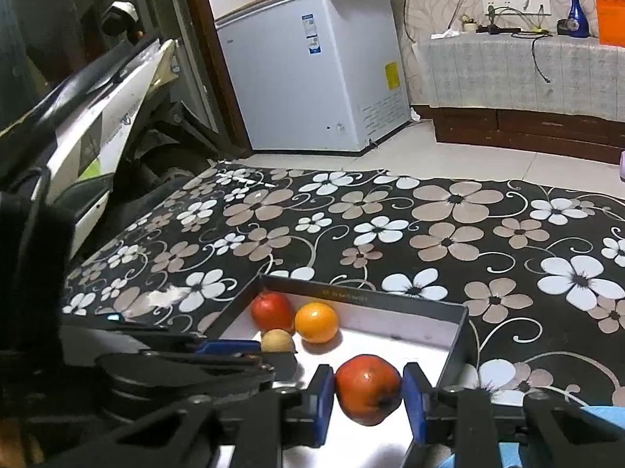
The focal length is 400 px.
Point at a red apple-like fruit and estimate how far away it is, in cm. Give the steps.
Pixel: (366, 380)
Endpoints: (368, 354), (368, 425)
Size in the image = 425 − 354 = 71 px
True size ≈ 2.6 cm
Depth = focal length × true size ÷ size in the image = 400 × 2.6 ÷ 71 = 14.6 cm
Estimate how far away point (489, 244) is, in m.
0.36
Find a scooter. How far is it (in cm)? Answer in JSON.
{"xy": [89, 131], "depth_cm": 84.1}
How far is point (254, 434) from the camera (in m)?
0.07
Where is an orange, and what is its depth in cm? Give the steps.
Pixel: (316, 320)
Endpoints: (294, 322), (338, 322)
Size in the image = 338 − 294 = 44 px
True size ≈ 3.2 cm
Depth = focal length × true size ÷ size in the image = 400 × 3.2 ÷ 44 = 29.1 cm
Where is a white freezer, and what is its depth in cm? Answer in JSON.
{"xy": [316, 71], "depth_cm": 165.3}
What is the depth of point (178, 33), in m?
1.82
